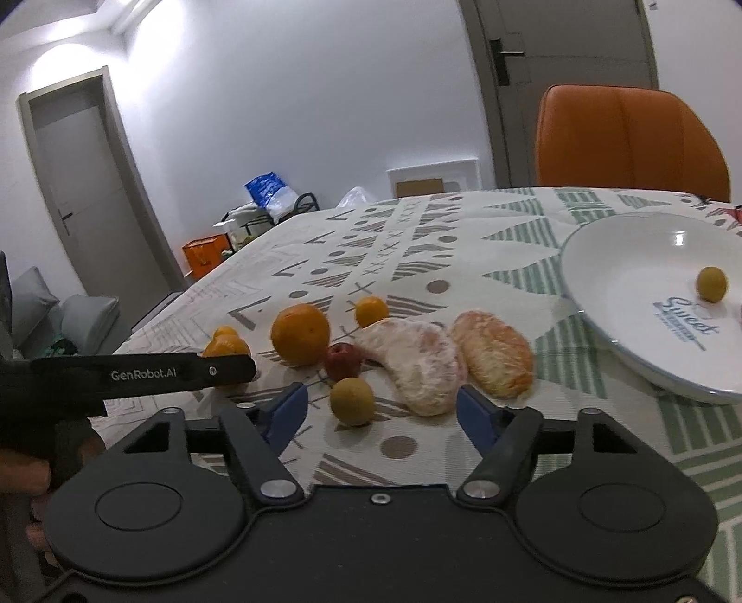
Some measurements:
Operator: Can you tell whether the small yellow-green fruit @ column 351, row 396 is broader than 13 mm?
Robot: Yep.
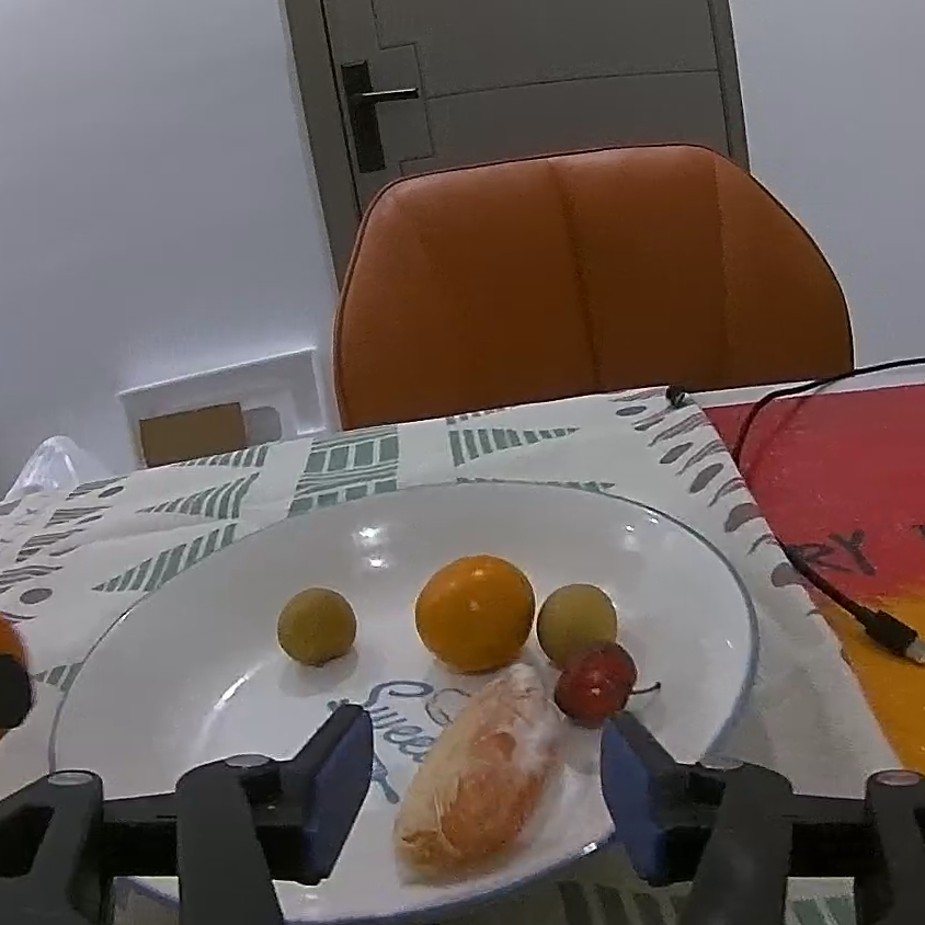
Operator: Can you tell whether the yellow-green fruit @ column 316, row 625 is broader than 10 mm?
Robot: Yep.
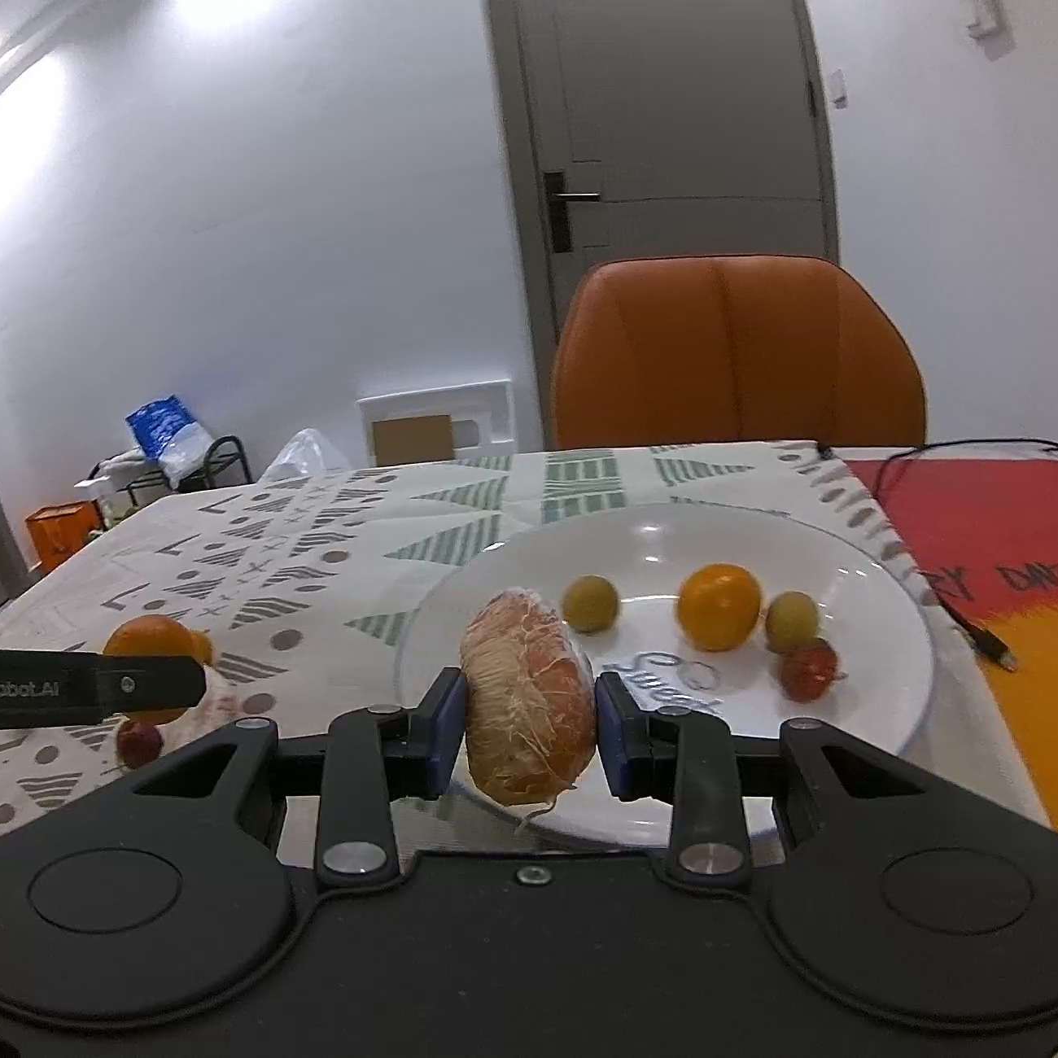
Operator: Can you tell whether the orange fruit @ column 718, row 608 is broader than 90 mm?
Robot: Nope.
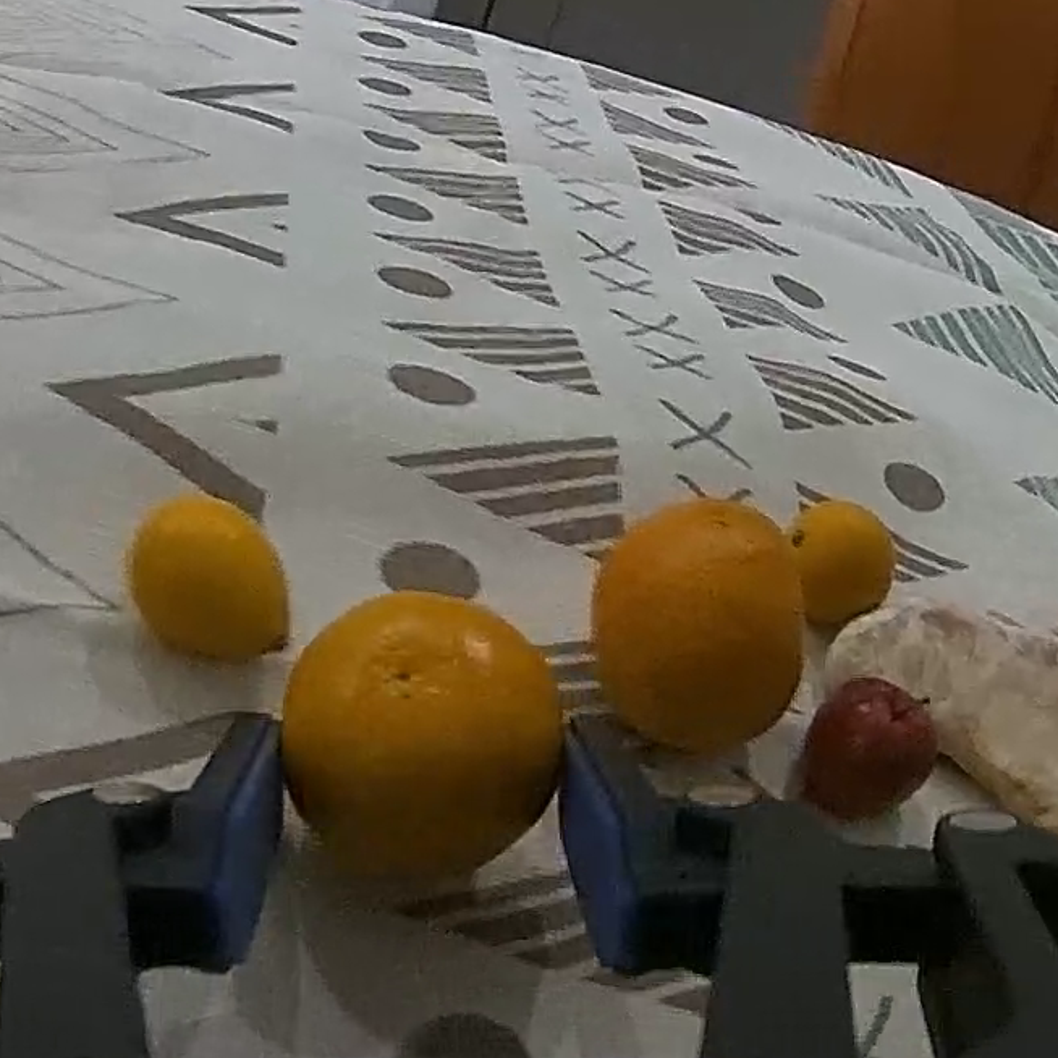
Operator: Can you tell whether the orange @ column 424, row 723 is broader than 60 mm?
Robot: Nope.
